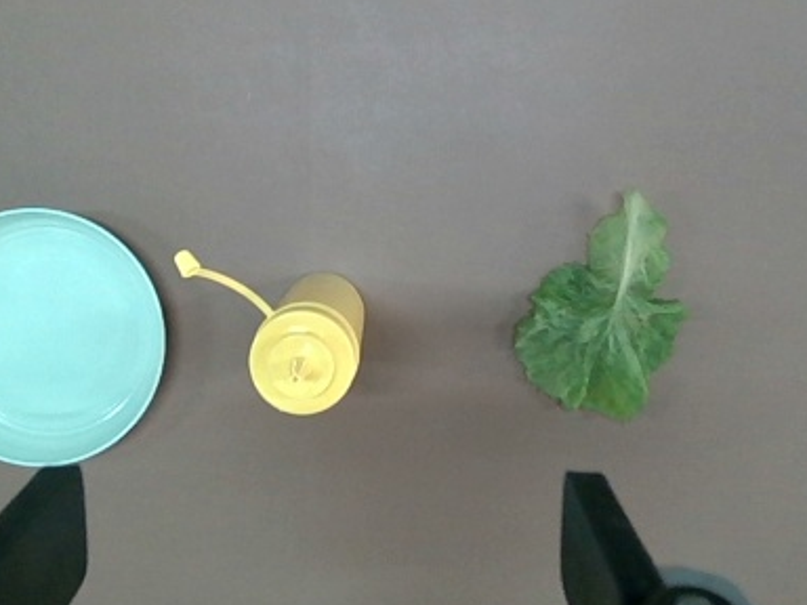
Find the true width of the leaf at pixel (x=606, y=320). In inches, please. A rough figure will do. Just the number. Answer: 4
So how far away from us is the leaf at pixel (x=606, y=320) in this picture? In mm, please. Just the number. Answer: 606
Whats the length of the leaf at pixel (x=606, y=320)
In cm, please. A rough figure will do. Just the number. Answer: 16
